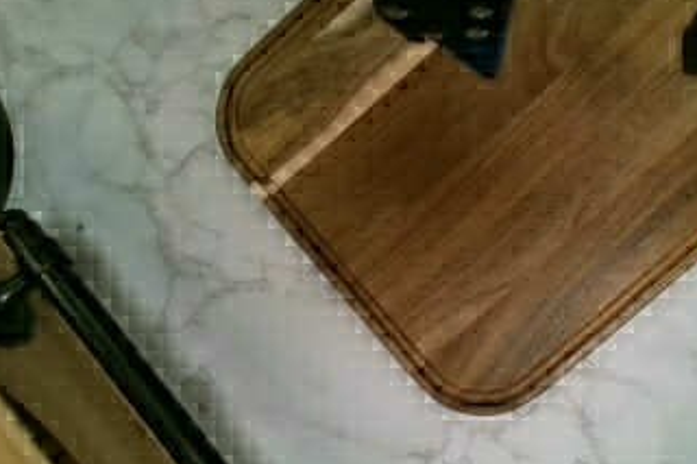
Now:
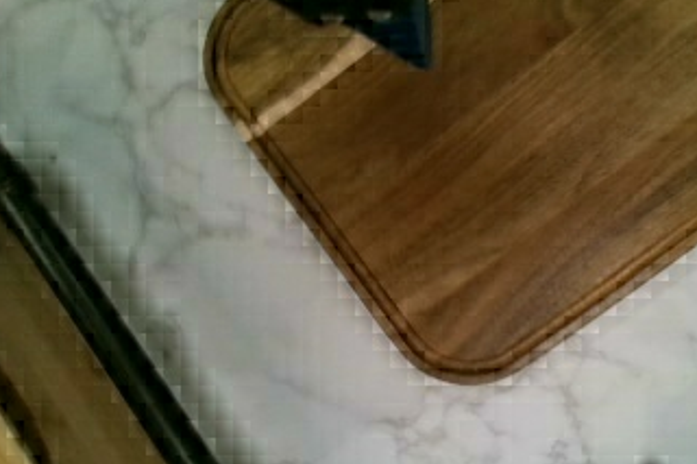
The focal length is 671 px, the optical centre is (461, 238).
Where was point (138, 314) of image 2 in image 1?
[172, 367]
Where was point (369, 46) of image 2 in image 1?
[371, 103]
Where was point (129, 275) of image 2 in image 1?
[159, 330]
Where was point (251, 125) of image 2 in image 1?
[265, 183]
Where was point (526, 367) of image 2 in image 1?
[541, 393]
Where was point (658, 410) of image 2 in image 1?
[668, 424]
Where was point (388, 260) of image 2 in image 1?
[403, 302]
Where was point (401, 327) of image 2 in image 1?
[421, 365]
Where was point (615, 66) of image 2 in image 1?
[601, 105]
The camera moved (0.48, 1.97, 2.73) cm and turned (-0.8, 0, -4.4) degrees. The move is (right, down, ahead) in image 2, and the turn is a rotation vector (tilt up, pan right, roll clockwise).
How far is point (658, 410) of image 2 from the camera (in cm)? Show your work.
Same point in image 1: (668, 424)
Lens distortion: small
Without the rotation = (668, 424) rotated by (0.8, 0, 4.4) degrees = (653, 429)
Shift in y = 429 - 410 = 19 px
Pixels from centre = 429 - 238 = 191 px
Depth = (focal length * move down - pixels from centre * move ahead) / shift = (671 * 1.97 - 191 * 2.73) / 19 = (1321.87 - 521.43) / 19 = 800.44 / 19 = 42.1 cm
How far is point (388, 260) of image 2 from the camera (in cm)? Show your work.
Same point in image 1: (403, 302)
Lens distortion: small
Without the rotation = (403, 302) rotated by (0.8, 0, 4.4) degrees = (399, 288)
Shift in y = 288 - 260 = 28 px
Pixels from centre = 288 - 238 = 50 px
Depth = (focal length * move down - pixels from centre * move ahead) / shift = (671 * 1.97 - 50 * 2.73) / 28 = (1321.87 - 136.5) / 28 = 1185.37 / 28 = 42.3 cm
